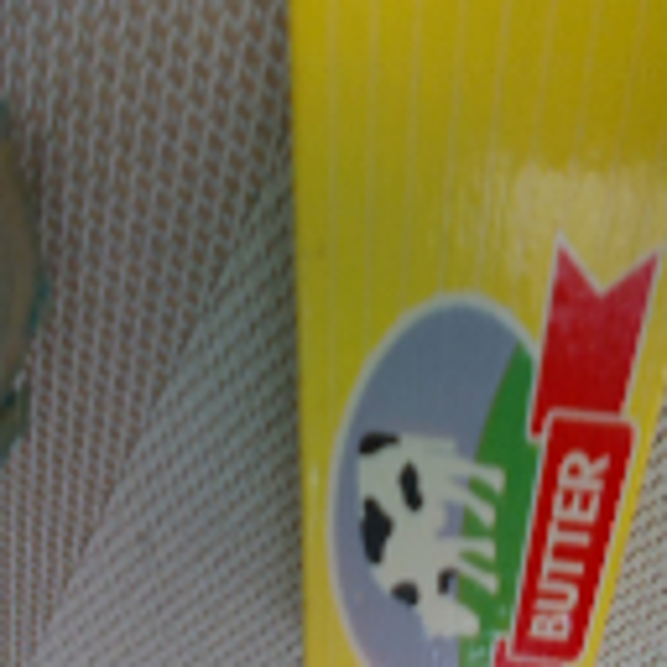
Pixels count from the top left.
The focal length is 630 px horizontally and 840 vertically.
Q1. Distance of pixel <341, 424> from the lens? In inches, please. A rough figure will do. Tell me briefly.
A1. From the lens, pixel <341, 424> is about 3 inches away.

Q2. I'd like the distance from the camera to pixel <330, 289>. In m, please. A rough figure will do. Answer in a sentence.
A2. Seen from the camera, pixel <330, 289> lies at a depth of 0.06 meters.

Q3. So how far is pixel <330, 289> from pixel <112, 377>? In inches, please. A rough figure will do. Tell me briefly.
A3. The 3D distance between pixel <330, 289> and pixel <112, 377> comes to 1 inch.

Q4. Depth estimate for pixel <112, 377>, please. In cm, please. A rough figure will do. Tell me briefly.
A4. The range from the camera to pixel <112, 377> is 6 centimeters.

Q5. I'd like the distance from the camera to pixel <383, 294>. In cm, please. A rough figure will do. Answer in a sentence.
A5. From the viewpoint of this photo, pixel <383, 294> is 6 centimeters away.

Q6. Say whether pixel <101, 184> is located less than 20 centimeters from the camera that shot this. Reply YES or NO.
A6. YES

